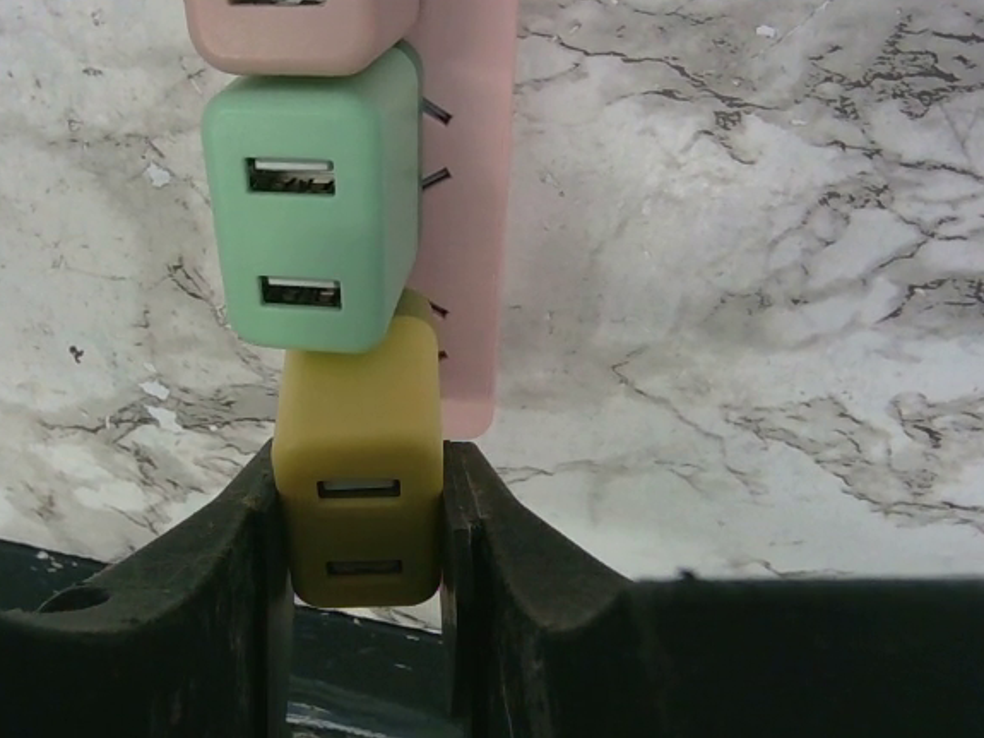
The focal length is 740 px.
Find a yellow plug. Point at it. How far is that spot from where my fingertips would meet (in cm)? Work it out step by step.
Where the fingertips would meet: pixel (373, 454), depth ≈ 14.9 cm
Yellow plug: pixel (358, 418), depth ≈ 11.1 cm
Forward = object depth - fingertip depth = 11.1 - 14.9 = -3.8 cm
Right of the fingertips ≈ -0.1 cm
Down from the fingertips ≈ -1.0 cm
Distance = √(forward² + right² + down²) = √((-3.8)² + (-0.1)² + (-1.0)²) = 3.9 cm
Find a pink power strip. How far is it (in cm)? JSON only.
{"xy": [464, 33], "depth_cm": 13.1}
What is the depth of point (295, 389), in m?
0.116
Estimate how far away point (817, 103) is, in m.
0.154
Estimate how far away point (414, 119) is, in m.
0.122
